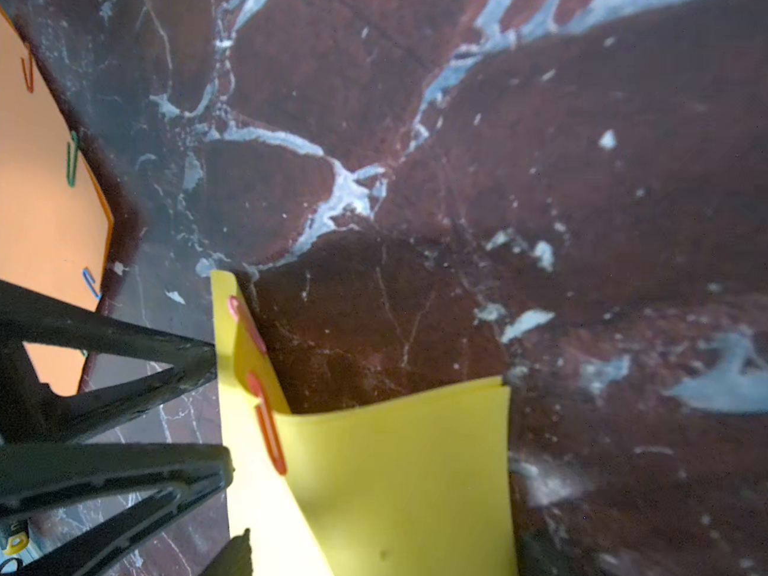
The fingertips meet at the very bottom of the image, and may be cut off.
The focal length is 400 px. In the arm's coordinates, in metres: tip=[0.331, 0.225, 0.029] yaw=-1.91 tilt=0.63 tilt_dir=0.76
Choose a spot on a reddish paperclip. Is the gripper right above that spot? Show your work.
Reddish paperclip: at (265, 416)
Going straight down, the gripper lands at: (427, 508)
Offset right in the picture ≈ -0.052 m
Offset up in the picture ≈ 0.018 m
Picture right, in the arm's axes = (cos(yaw), sin(yaw)) = (cos(-1.91), sin(-1.91)) = (-0.333, -0.943)
Picture up, in the arm's axes = (-sin(yaw), cos(yaw)) = (0.943, -0.333)
Move = offset right · picture right + offset up · picture up = -0.052 · (-0.333, -0.943) + 0.018 · (0.943, -0.333) = (0.034, 0.043) m
New position = tip + move = (0.331, 0.225) + (0.034, 0.043) = (0.365, 0.268) m
Distance to move = √(0.034² + 0.043²) = 0.055 m
Lined up (within 0.02 m)? 0.055 ≥ 0.02, so no
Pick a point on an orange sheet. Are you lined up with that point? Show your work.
Orange sheet: at (51, 221)
Going straight down, the gripper lands at: (427, 508)
Offset right in the picture ≈ -0.234 m
Offset up in the picture ≈ 0.080 m
Picture right, in the arm's axes = (cos(yaw), sin(yaw)) = (cos(-1.91), sin(-1.91)) = (-0.333, -0.943)
Picture up, in the arm's axes = (-sin(yaw), cos(yaw)) = (0.943, -0.333)
Move = offset right · picture right + offset up · picture up = -0.234 · (-0.333, -0.943) + 0.080 · (0.943, -0.333) = (0.153, 0.194) m
New position = tip + move = (0.331, 0.225) + (0.153, 0.194) = (0.484, 0.419) m
Distance to move = √(0.153² + 0.194²) = 0.247 m
Lined up (within 0.02 m)? 0.247 ≥ 0.02, so no
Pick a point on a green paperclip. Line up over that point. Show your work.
Green paperclip: at (71, 147)
Going straight down, the gripper lands at: (427, 508)
Offset right in the picture ≈ -0.185 m
Offset up in the picture ≈ 0.110 m
Picture right, in the arm's axes = (cos(yaw), sin(yaw)) = (cos(-1.91), sin(-1.91)) = (-0.333, -0.943)
Picture up, in the arm's axes = (-sin(yaw), cos(yaw)) = (0.943, -0.333)
Move = offset right · picture right + offset up · picture up = -0.185 · (-0.333, -0.943) + 0.110 · (0.943, -0.333) = (0.165, 0.138) m
New position = tip + move = (0.331, 0.225) + (0.165, 0.138) = (0.496, 0.363) m
Distance to move = √(0.165² + 0.138²) = 0.215 m
Lined up already (within 0.02 m)? 0.215 ≥ 0.02, so no
